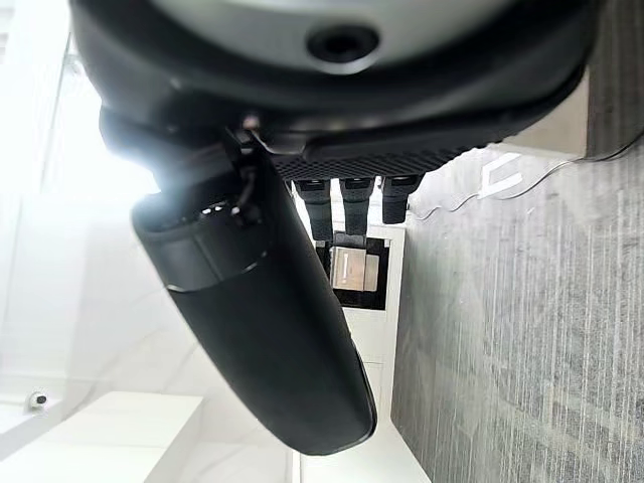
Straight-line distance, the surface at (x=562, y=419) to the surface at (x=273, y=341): 122.5 centimetres.
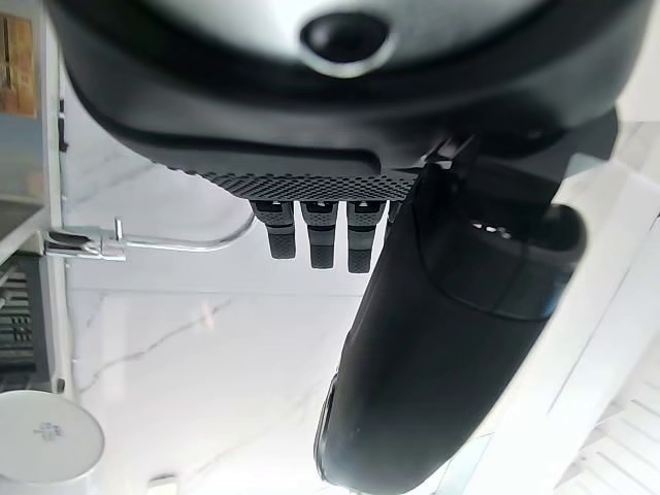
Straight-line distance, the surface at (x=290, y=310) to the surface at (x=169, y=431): 41.4 centimetres.
